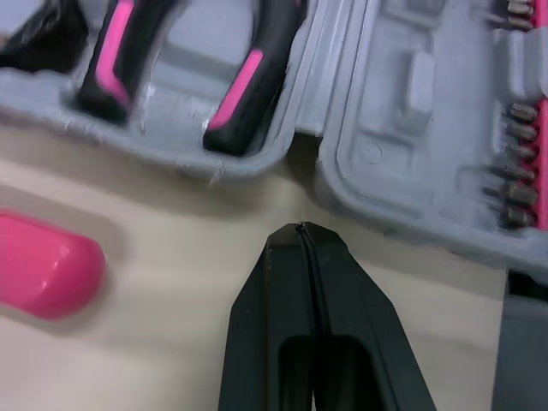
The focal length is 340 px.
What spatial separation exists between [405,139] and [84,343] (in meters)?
0.108

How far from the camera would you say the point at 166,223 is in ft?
0.331

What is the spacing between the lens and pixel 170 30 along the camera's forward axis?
0.105 m

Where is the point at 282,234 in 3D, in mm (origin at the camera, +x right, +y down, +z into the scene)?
(2, 7, 82)

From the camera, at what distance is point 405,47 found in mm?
110

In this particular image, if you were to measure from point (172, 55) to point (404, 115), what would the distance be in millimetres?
73

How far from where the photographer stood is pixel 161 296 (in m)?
0.094

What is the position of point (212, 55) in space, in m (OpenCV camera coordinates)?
(-0.019, -0.046, 0.104)

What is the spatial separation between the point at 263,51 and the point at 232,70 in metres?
0.014

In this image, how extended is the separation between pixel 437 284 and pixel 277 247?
0.212ft

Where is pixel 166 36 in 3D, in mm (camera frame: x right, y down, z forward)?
(-34, -53, 104)

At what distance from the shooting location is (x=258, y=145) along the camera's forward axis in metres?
0.097

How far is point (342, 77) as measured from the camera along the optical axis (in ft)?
0.316

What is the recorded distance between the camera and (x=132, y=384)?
0.287 ft

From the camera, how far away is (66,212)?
10.0 cm

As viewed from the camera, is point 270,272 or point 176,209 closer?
point 270,272

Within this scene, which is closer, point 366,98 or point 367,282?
point 367,282

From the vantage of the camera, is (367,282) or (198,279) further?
(198,279)

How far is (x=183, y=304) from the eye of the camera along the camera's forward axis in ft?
0.308

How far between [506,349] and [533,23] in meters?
0.111
